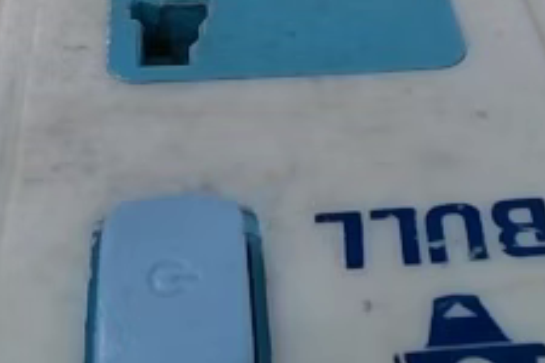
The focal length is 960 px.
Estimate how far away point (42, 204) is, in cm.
7.4
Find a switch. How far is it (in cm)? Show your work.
Pixel: (173, 347)
Opposite edges: (95, 312), (250, 312)
Size in pixels = 250 - 95 = 155 px
Actual size ≈ 1.0 cm
Depth = focal length * actual size / size in pixels = 960 * 1.0 / 155 = 6.2 cm
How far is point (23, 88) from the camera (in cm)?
8.4
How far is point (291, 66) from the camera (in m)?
0.084
